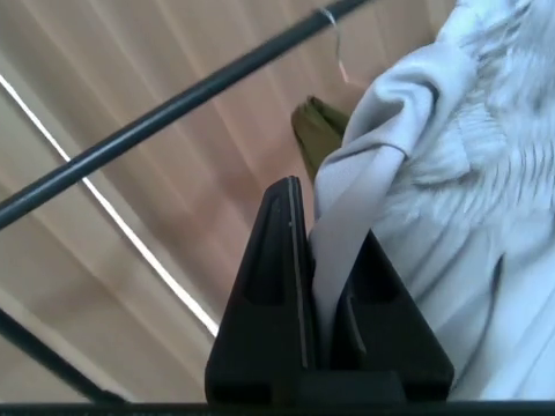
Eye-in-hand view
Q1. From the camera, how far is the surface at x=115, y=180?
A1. Roughly 639mm.

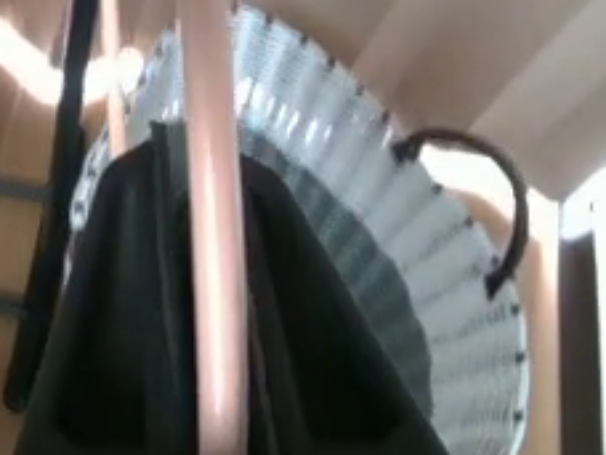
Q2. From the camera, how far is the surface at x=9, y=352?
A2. Roughly 978mm.

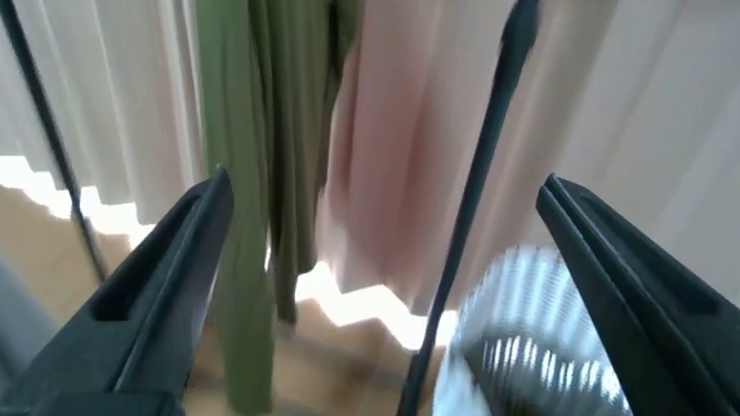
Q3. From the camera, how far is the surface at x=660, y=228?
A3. Roughly 833mm.

